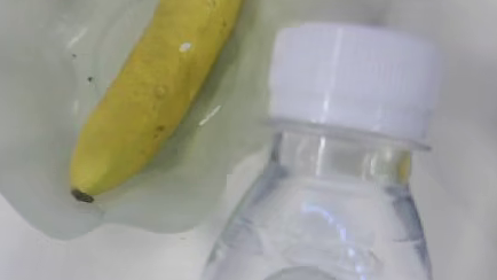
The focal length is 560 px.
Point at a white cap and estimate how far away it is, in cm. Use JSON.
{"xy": [367, 79], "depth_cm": 9.9}
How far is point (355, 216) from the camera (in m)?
0.101
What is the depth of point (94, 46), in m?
0.355
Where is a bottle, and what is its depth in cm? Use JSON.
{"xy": [321, 243], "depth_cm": 10.0}
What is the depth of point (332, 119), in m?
0.099
